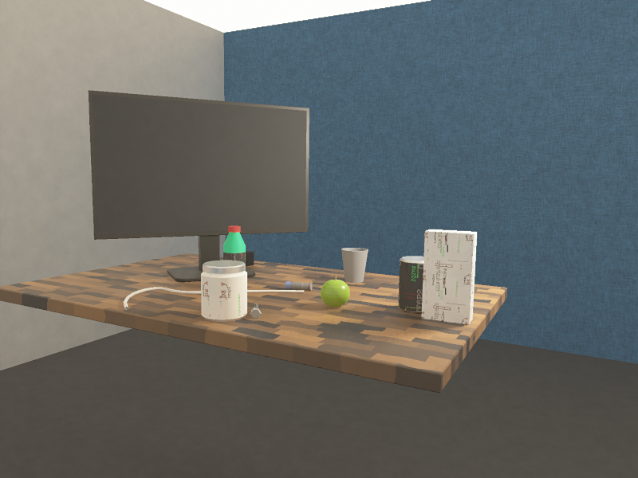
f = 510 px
- What is the distance between the camera and the box at (449,276) (cm)?
= 96.9
- From the camera, how far is pixel (221,313) (cm)?
= 95.1
- the depth at the can at (411,284) (cm)?
= 103.1
- What's the distance between the jar at (224,291) and pixel (199,198) (cm)?
= 50.7
- At what distance from the camera does the jar at (224,291) appear (cm)?
= 94.7
